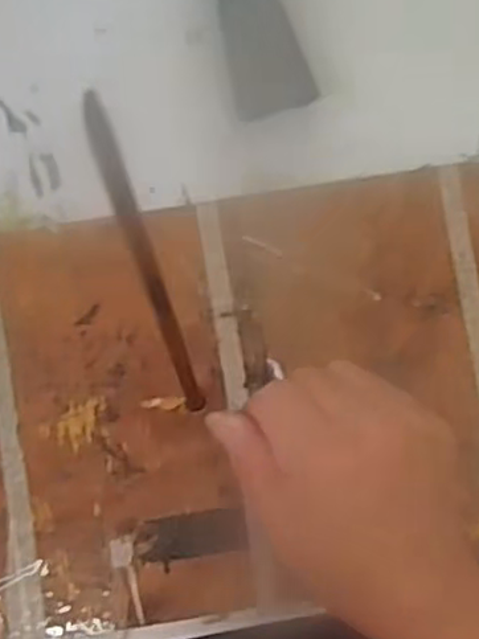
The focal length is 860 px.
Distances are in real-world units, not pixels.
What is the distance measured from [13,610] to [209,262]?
6.73 inches

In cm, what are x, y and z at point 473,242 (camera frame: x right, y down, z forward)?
(10.3, -3.3, 38.8)

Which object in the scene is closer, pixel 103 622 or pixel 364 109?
pixel 103 622

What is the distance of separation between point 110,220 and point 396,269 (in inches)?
5.12

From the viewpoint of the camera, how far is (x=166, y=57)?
0.42m

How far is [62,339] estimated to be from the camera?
0.38 metres

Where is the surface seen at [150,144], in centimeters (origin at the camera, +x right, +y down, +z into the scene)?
(-4.2, -8.0, 41.4)

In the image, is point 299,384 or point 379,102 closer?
point 299,384

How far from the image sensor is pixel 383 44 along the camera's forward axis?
16.44 inches

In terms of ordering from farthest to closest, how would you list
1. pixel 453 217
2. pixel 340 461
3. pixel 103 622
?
pixel 453 217 > pixel 103 622 > pixel 340 461

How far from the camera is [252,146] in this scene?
412mm

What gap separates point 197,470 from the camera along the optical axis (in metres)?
0.36

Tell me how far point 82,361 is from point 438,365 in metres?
0.15

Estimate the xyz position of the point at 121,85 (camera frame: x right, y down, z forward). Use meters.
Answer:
(-0.056, -0.109, 0.423)

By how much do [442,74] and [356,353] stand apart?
14.0 centimetres

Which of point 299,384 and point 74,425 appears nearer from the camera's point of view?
point 299,384

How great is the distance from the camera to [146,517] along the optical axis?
1.160 feet

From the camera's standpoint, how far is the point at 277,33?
41.8 centimetres

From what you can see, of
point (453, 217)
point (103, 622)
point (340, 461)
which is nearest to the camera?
point (340, 461)

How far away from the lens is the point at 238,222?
391 mm

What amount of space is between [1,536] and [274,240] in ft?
0.57

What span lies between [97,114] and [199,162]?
0.06 metres

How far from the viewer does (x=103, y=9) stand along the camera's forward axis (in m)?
0.44
